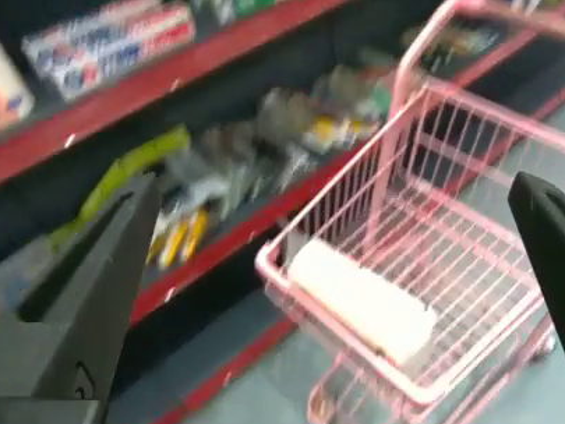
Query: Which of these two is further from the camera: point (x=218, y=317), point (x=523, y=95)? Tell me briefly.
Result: It's point (x=523, y=95).
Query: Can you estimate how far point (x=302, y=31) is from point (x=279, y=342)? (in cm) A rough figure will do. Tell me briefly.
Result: Around 86 centimetres, point to point.
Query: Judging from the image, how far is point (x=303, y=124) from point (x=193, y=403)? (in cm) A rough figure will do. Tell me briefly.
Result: About 77 centimetres apart.
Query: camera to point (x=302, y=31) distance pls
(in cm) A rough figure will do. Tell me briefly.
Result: Roughly 116 centimetres from the viewpoint.
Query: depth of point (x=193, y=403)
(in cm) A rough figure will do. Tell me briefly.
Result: I'd estimate 120 centimetres.
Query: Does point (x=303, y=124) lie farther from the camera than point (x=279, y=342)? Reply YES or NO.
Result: NO.
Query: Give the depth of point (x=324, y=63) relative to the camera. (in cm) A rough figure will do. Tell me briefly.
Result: 128 centimetres or so.
